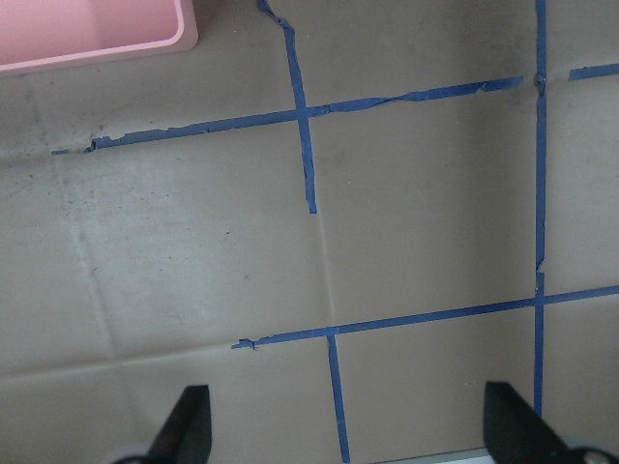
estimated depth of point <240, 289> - 49 cm.
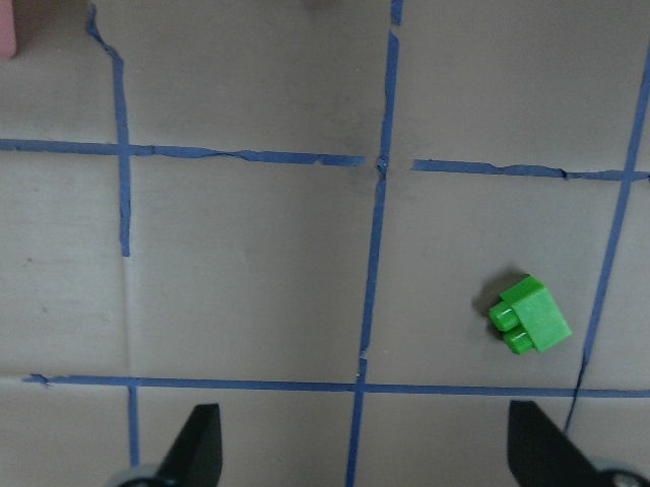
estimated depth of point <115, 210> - 44 cm.
